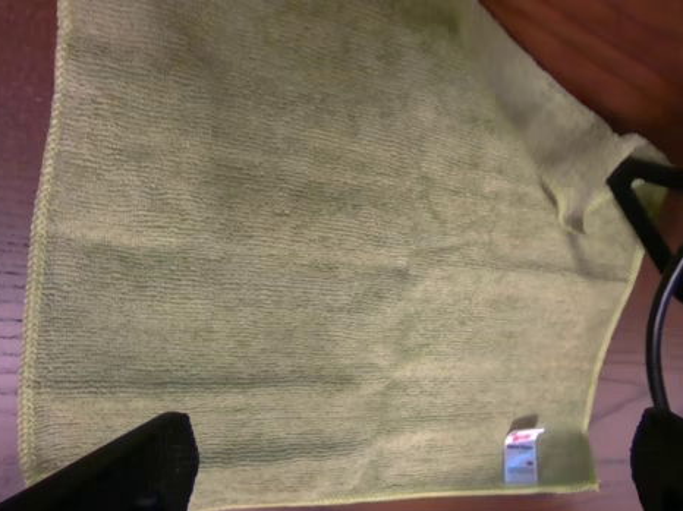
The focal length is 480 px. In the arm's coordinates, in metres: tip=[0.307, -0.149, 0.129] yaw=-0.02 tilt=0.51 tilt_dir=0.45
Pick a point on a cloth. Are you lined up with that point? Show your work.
Cloth: at (324, 278)
Going straight down, the gripper lands at: (266, 274)
Error right in the picture ≈ 0.027 m
Error up in the picture ≈ -0.004 m
Picture right, in the arm's axes = (cos(yaw), sin(yaw)) = (cos(-0.02), sin(-0.02)) = (1.000, -0.020)
Picture up, in the arm's axes = (-sin(yaw), cos(yaw)) = (0.020, 1.000)
Move = error right · picture right + error up · picture up = 0.027 · (1.000, -0.020) + (-0.004) · (0.020, 1.000) = (0.027, -0.005) m
Goal = tip + move = (0.307, -0.149) + (0.027, -0.005) = (0.334, -0.154) m
Distance to move = √(0.027² + (-0.005)²) = 0.027 m
Lined up (within 0.02 m)? 0.027 ≥ 0.02, so no
